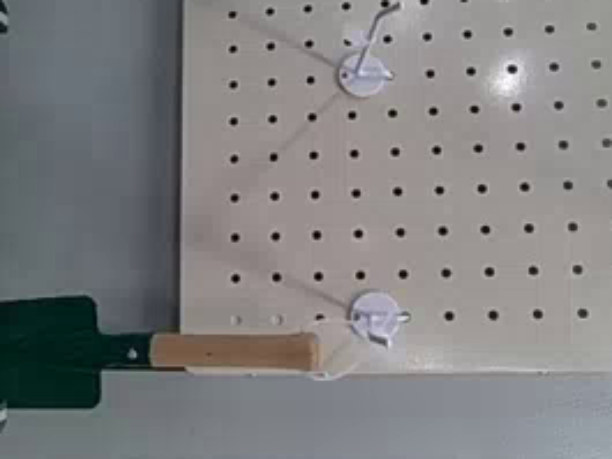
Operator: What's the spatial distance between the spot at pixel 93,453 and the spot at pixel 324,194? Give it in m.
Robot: 0.260
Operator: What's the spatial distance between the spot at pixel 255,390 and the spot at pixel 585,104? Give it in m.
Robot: 0.313
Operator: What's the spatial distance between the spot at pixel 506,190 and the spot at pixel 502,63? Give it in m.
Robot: 0.094
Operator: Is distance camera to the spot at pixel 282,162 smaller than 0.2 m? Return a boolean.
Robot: false
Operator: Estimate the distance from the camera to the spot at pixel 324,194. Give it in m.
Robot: 0.360
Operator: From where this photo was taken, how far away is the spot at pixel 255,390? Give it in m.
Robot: 0.371
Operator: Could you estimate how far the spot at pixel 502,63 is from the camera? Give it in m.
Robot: 0.374
